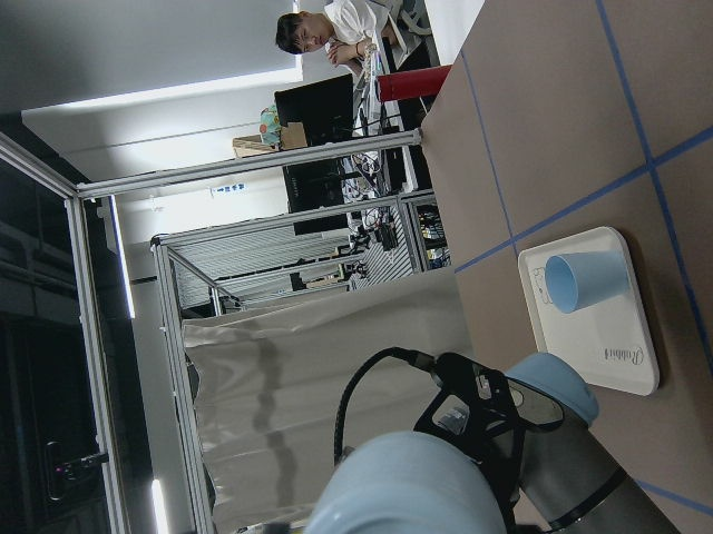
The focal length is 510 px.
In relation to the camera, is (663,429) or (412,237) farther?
(412,237)

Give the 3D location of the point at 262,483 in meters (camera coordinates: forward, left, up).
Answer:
(1.785, 0.331, -0.757)

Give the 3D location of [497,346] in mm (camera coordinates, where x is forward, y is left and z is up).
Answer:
(1158, -314, -183)

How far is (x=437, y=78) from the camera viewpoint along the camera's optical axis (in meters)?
1.26

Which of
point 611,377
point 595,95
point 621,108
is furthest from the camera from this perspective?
point 611,377

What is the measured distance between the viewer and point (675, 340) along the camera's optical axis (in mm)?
589

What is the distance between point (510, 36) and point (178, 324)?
1.50 meters

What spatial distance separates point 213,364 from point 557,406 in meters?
1.58

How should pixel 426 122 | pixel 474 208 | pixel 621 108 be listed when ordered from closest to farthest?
pixel 621 108 < pixel 474 208 < pixel 426 122

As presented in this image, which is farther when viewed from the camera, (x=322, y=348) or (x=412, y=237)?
(x=412, y=237)

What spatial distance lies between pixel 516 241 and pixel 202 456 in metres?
1.35

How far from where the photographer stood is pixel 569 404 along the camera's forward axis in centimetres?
43.5

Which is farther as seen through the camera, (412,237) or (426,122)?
(412,237)

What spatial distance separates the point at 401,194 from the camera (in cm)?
200.7

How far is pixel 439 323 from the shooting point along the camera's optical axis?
190.1cm

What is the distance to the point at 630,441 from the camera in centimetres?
71.6

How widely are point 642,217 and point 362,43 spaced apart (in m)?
2.12

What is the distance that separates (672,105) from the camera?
1.731ft

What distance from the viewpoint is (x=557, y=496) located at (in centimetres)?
38.7

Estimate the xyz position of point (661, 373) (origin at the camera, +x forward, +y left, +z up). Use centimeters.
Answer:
(62.2, -36.7, -13.1)

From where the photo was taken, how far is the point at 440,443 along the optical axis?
0.30 m

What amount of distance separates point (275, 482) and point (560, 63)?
1597 mm

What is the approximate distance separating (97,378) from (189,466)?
2.295 ft
